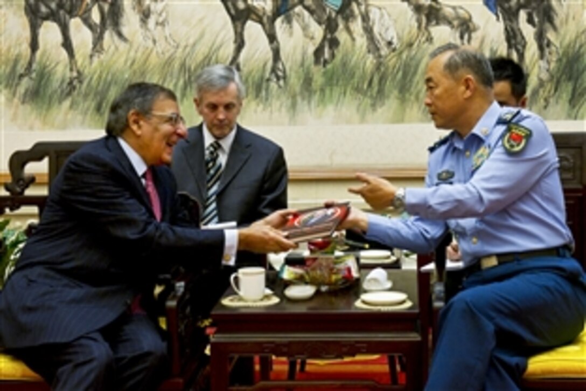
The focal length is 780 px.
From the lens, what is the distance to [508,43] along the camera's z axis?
488 centimetres

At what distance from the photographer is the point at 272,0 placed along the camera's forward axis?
16.1 ft

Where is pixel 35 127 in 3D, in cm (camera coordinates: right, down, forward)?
(-170, -45, 513)

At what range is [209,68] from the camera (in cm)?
371

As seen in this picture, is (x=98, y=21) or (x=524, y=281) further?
(x=98, y=21)

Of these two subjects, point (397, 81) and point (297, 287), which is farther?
point (397, 81)

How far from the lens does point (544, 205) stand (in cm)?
267

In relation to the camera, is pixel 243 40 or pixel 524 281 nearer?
pixel 524 281

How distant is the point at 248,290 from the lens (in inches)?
104

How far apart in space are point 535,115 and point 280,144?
8.11 feet

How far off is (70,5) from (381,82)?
6.78ft

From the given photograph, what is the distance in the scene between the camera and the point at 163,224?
279 cm

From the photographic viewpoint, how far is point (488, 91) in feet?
9.25

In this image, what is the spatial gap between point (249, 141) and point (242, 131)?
0.24 ft

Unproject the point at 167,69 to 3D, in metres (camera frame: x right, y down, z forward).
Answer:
(-0.81, -0.82, 5.02)

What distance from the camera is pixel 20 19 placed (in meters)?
5.05

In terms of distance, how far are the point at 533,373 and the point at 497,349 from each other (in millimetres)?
134

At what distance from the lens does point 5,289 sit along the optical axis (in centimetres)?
277

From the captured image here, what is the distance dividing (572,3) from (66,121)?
3316mm

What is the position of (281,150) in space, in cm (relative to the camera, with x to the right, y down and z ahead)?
(-6, -22, 376)

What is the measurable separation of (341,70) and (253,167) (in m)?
1.54
